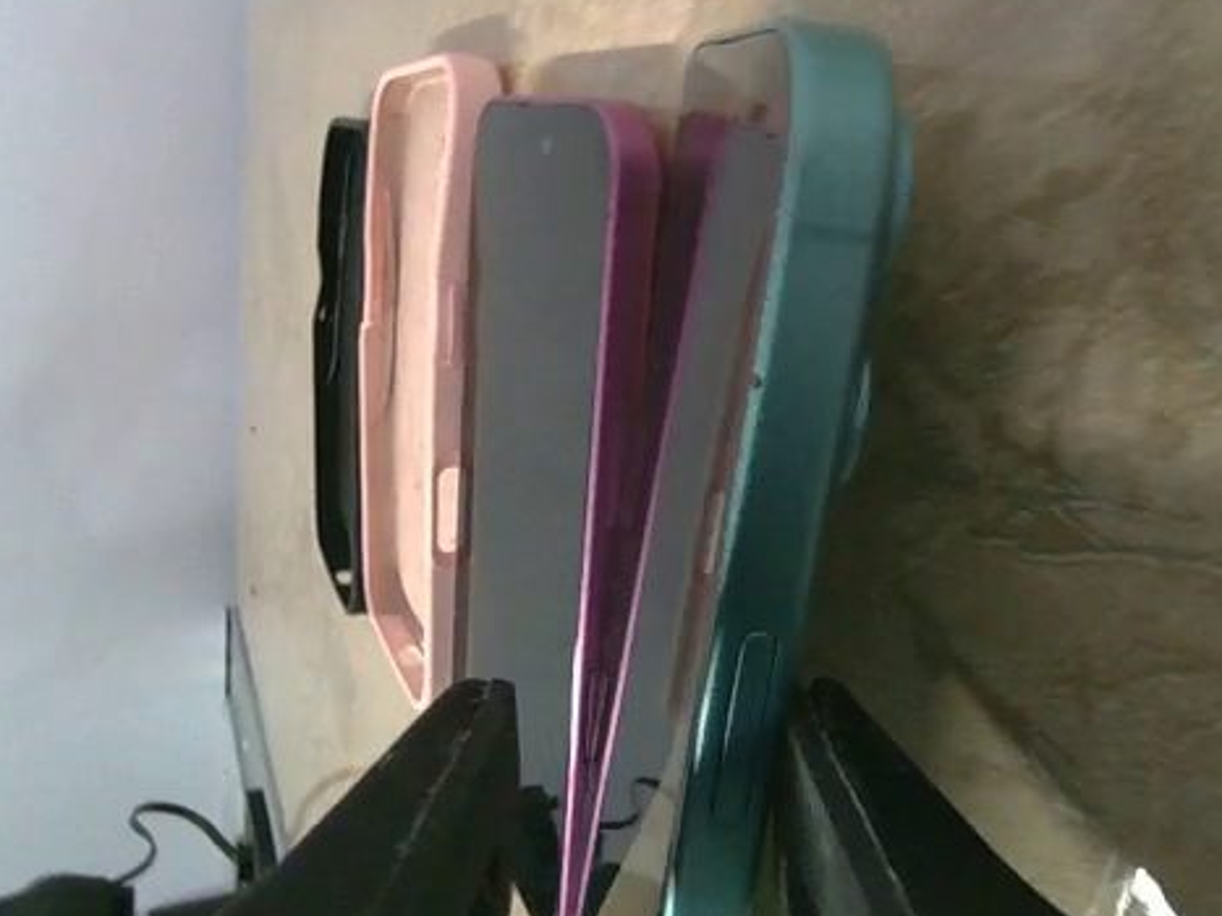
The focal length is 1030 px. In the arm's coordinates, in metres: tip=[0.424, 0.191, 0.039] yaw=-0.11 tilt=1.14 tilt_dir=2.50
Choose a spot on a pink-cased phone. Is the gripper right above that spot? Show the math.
Pink-cased phone: at (569, 174)
Spot straight below the gripper: (894, 695)
Gap right in the picture ≈ -0.061 m
Gap up in the picture ≈ 0.066 m
Picture right, in the arm's axes = (cos(yaw), sin(yaw)) = (cos(-0.11), sin(-0.11)) = (0.994, -0.110)
Picture up, in the arm's axes = (-sin(yaw), cos(yaw)) = (0.110, 0.994)
Move = gap right · picture right + gap up · picture up = -0.061 · (0.994, -0.110) + 0.066 · (0.110, 0.994) = (-0.053, 0.072) m
New position = tip + move = (0.424, 0.191) + (-0.053, 0.072) = (0.371, 0.263) m
Length of the move = √((-0.053)² + 0.072²) = 0.089 m
Lined up (within 0.02 m)? 0.089 ≥ 0.02, so no
